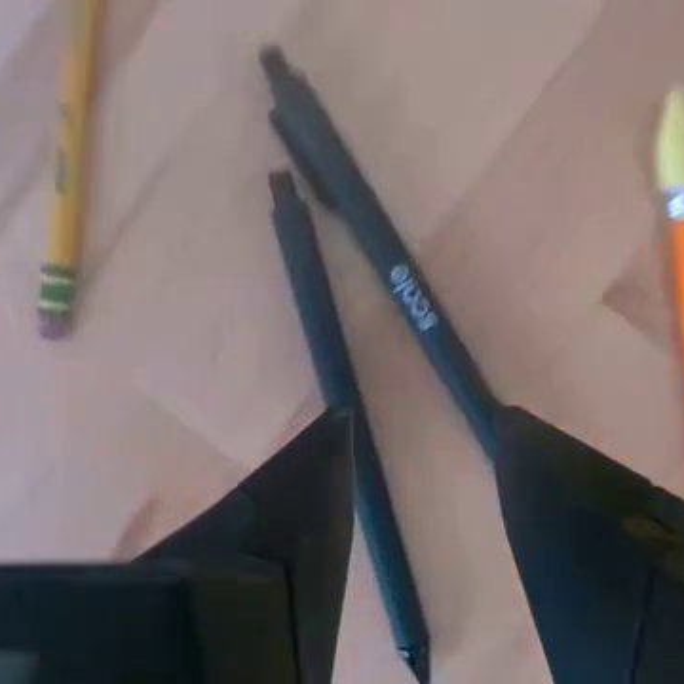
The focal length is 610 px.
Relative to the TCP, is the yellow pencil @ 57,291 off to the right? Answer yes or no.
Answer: No.
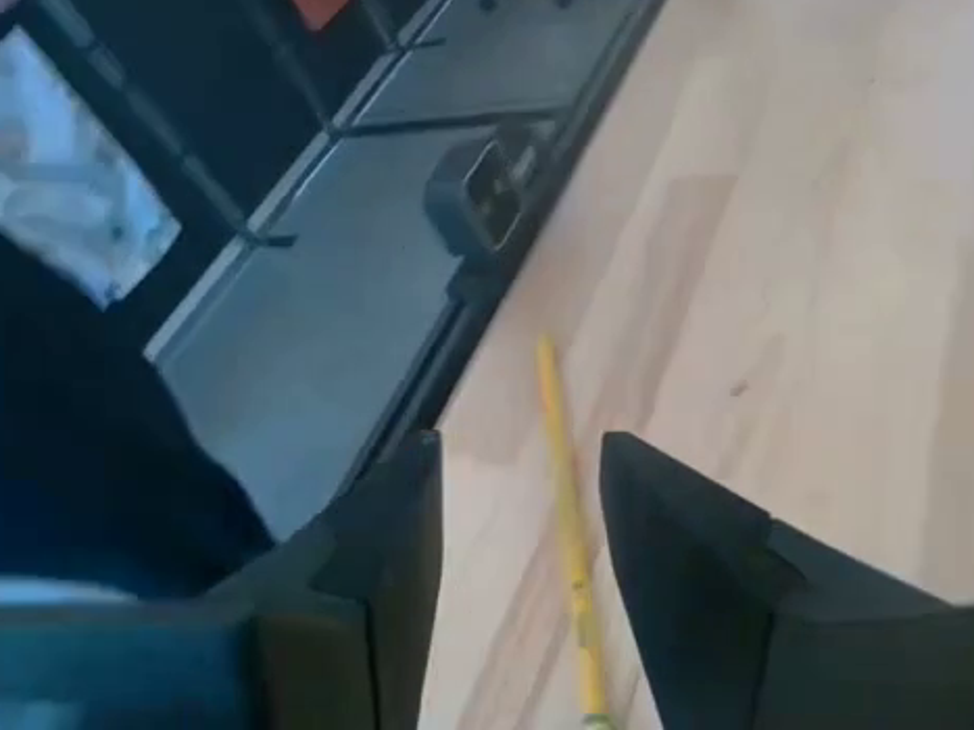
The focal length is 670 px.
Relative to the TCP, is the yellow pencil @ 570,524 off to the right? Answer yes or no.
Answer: Yes.
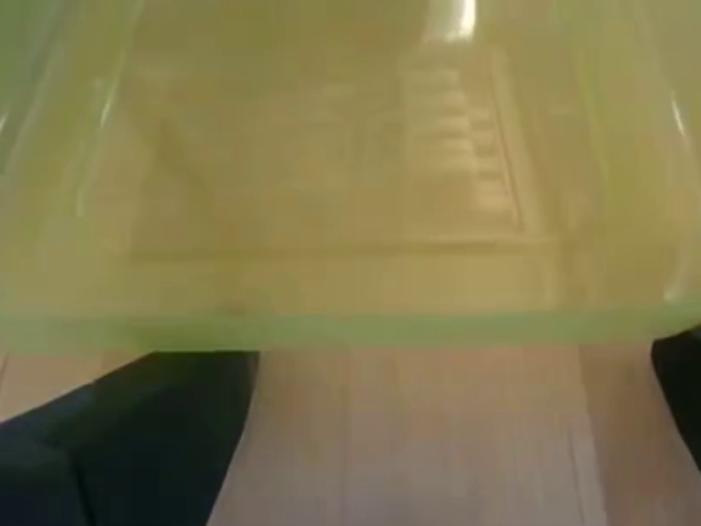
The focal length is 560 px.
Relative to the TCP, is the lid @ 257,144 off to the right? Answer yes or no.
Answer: No.
